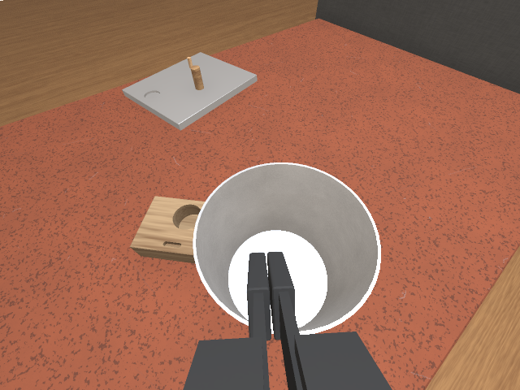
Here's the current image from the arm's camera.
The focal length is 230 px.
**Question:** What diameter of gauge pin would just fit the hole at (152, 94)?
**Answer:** 0.027 metres.

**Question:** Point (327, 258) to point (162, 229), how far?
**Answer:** 0.168 metres.

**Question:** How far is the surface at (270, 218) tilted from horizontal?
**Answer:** 85°.

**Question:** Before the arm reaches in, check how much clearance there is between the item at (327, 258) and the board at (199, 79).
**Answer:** 0.215 metres.

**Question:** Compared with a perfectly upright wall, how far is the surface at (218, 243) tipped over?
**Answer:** 5°.

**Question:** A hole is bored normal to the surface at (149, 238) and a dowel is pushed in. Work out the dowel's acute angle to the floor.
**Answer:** 90°.

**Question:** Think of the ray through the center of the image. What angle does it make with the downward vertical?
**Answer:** 36°.

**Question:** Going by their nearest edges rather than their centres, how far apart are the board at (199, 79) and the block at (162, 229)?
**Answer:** 0.145 metres.

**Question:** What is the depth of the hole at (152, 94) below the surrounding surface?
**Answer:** 0.003 metres.

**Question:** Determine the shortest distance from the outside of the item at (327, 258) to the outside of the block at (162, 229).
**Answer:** 0.019 metres.

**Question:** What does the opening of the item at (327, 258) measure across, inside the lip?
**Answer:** 0.115 metres.

